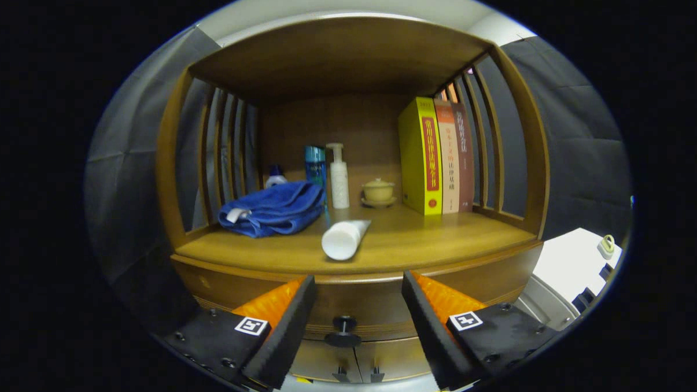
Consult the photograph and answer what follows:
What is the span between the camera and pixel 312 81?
371 millimetres

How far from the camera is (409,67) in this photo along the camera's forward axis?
0.982 ft

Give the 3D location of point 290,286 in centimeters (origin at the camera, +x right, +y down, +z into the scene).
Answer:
(-4.5, 7.8, 11.9)

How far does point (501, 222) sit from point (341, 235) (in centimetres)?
26.2

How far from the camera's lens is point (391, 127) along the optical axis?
47.9cm

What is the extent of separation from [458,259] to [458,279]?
0.024 metres

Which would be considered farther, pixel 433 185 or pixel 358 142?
pixel 358 142

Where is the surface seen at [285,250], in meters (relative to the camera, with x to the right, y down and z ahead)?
(-0.079, 0.077, 0.214)

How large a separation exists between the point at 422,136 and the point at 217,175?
441 millimetres

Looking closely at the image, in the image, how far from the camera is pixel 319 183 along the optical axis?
1.517ft

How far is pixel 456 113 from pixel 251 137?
53.8 centimetres

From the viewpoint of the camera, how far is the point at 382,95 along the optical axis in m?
0.463

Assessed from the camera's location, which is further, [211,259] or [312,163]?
[312,163]

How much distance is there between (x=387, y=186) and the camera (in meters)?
0.438

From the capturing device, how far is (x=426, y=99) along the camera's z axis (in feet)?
0.994

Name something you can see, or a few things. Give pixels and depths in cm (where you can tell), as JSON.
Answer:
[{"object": "white tube", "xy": [345, 238], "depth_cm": 17.5}, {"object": "folded blue towel", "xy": [274, 209], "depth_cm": 28.4}, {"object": "small lidded cup", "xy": [378, 191], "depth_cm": 43.8}, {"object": "white pump bottle", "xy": [338, 176], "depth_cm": 46.6}, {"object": "blue bottle", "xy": [315, 164], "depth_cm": 45.5}, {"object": "dark round knob", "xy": [343, 330]}]

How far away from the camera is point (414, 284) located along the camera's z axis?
11.2cm

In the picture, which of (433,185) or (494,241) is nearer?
(494,241)
